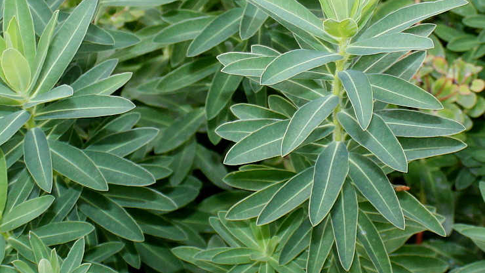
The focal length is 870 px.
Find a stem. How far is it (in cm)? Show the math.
Location: (338, 89)
Edges: (337, 140), (342, 39)
Span in pixels = √((342 − 337)² + (140 − 39)²) = 101 px
Actual span ≈ 6.5 cm
Depth = focal length × actual span ÷ span in pixels = 870 × 6.5 ÷ 101 = 56.0 cm
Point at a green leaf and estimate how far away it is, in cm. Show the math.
Location: (409, 17)
Edges: (358, 37), (463, 0)
Span in pixels = √((463 − 358)² + (37 − 0)²) = 111 px
Actual span ≈ 6.8 cm
Depth = focal length × actual span ÷ span in pixels = 870 × 6.8 ÷ 111 = 53.3 cm
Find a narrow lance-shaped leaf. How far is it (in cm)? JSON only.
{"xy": [282, 8], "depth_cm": 54.0}
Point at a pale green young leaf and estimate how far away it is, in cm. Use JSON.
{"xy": [65, 43], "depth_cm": 58.6}
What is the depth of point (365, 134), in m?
0.551
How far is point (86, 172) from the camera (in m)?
0.587
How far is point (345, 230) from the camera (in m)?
0.578
